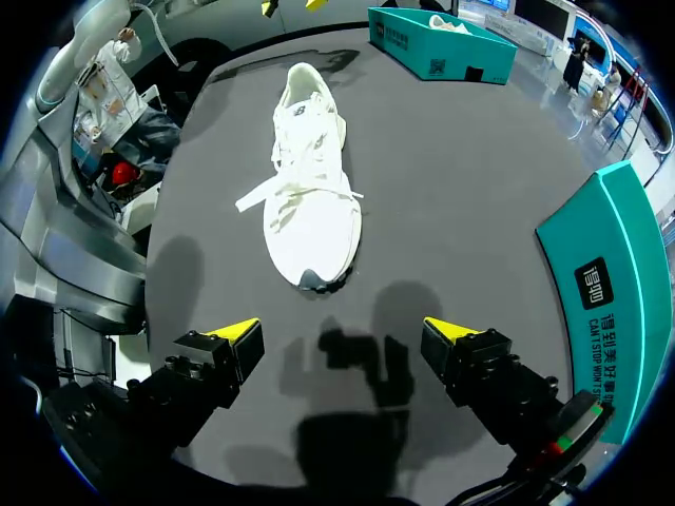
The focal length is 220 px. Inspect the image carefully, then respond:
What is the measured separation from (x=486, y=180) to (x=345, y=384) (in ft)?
1.068

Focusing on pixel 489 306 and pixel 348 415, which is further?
pixel 489 306

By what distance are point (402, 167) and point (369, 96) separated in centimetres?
20.2

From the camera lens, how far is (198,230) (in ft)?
0.966

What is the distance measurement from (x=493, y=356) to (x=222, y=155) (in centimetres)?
45.4

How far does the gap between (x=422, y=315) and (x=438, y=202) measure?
14.2 centimetres

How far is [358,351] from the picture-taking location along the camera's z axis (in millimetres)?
210

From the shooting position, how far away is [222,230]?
11.32 inches

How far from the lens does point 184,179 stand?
1.144ft

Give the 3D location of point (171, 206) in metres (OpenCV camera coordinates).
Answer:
(-0.315, -0.070, 0.327)

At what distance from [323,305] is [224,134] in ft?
1.314

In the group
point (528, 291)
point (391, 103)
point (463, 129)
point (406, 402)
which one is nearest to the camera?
point (406, 402)

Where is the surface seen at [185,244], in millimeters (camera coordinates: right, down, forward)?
(-241, 1, 288)

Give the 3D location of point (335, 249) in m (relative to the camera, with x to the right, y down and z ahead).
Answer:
(-0.004, 0.005, 0.201)

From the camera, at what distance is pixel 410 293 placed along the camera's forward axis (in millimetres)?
227

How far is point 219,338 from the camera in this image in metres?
0.074

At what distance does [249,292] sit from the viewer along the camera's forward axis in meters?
0.248

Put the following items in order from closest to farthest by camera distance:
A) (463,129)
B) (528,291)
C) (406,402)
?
(406,402) → (528,291) → (463,129)

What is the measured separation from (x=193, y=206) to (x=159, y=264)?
0.379 feet

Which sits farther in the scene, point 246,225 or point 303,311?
point 246,225

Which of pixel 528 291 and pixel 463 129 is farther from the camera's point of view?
pixel 463 129

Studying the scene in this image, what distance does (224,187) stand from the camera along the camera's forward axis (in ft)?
1.051

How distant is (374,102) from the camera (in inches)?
14.16
